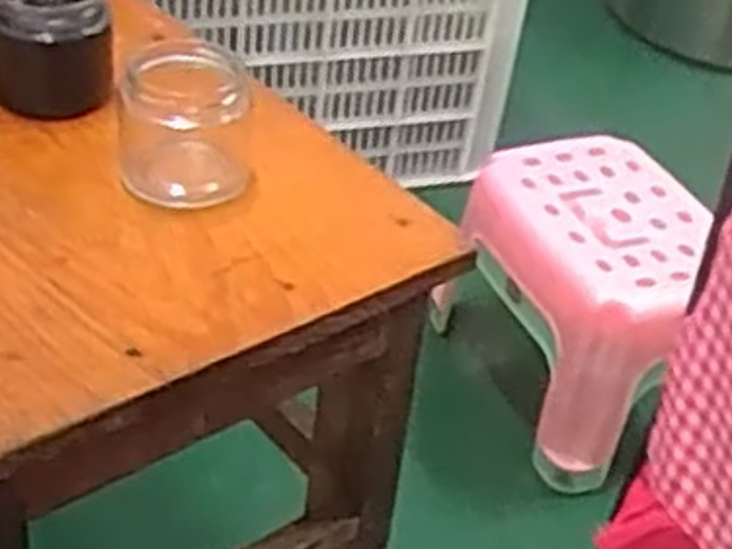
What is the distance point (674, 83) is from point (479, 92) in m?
0.388

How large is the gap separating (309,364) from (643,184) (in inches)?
24.29

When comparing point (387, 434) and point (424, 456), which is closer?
point (387, 434)

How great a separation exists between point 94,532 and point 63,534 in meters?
0.028

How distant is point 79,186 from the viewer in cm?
62.2

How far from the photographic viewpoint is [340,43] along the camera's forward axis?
1.278 m

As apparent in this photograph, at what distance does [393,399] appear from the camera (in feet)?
2.275

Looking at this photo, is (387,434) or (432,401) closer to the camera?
(387,434)

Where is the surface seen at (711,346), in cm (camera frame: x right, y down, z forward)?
(13.4, 2.8, 48.5)

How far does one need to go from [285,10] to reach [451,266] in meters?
0.678

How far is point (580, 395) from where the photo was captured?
1.070m

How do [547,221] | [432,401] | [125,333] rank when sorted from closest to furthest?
1. [125,333]
2. [547,221]
3. [432,401]

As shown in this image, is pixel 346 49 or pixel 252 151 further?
pixel 346 49

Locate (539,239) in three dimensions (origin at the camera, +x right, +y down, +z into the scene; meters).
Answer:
(0.144, -0.029, 1.043)

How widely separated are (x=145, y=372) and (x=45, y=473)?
5.9 cm

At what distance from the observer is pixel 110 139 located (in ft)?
2.140

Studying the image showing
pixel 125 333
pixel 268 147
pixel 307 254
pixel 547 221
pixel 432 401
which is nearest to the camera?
pixel 125 333

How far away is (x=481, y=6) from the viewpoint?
1.320 metres

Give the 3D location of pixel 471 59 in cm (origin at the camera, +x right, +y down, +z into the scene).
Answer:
(11.3, -23.0, 134.9)

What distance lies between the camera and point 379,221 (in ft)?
2.071

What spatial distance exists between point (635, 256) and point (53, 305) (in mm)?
636

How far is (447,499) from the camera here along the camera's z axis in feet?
3.553

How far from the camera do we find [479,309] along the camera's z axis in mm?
1240
